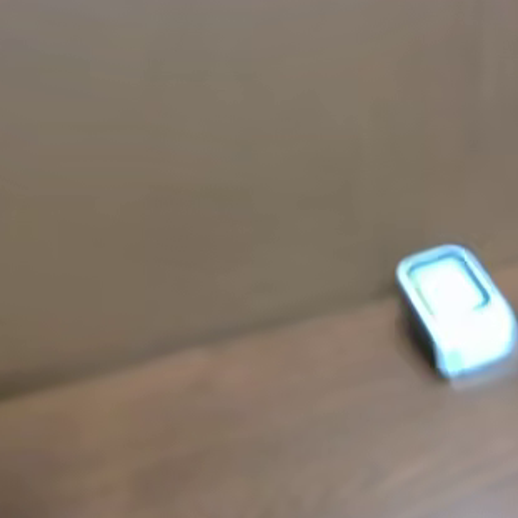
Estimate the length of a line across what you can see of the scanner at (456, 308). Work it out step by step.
Real size ≈ 10.3 cm
Edge pixels: (416, 327), (498, 290)
Apparent size = sqrt((498 - 416)^2 + (327 - 290)^2) = 90 px
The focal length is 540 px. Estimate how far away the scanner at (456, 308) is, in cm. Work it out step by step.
Depth = focal length * real size / apparent size = 540 * 10.3 / 90 = 61.8 cm
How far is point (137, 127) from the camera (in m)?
0.576
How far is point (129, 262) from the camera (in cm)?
66.4
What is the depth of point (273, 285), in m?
0.707
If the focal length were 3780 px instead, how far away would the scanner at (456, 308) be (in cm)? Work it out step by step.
Depth = focal length * real size / apparent size = 3780 * 10.3 / 90 = 432.6 cm
